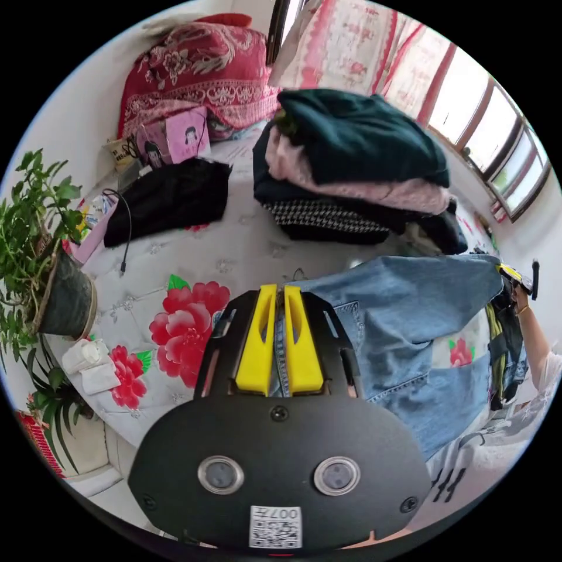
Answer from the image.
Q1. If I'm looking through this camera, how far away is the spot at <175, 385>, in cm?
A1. Around 22.0 centimetres.

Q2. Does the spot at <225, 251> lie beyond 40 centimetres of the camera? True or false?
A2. False

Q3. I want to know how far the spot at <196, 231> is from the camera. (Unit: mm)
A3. 342 millimetres.

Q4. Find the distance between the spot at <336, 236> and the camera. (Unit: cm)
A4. The spot at <336, 236> sits about 34.8 centimetres away.

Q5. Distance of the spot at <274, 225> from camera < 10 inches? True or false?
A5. False

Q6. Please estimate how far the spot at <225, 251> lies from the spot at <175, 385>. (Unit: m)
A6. roughly 0.284 metres

